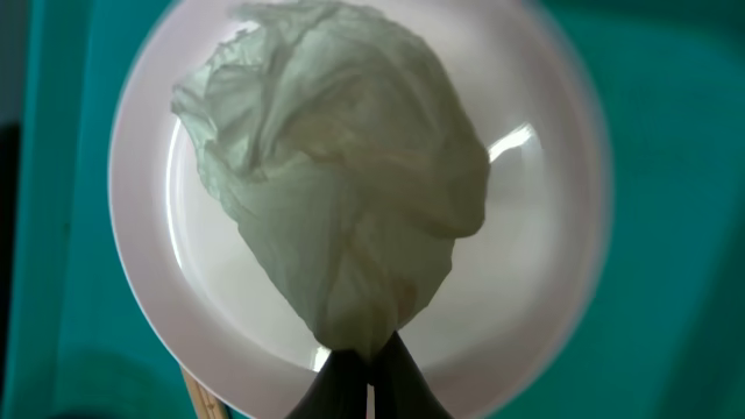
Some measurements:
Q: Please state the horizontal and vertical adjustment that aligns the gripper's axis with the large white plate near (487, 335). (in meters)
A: 0.042 right, then 0.026 down
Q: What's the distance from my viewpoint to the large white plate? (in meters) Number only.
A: 0.134
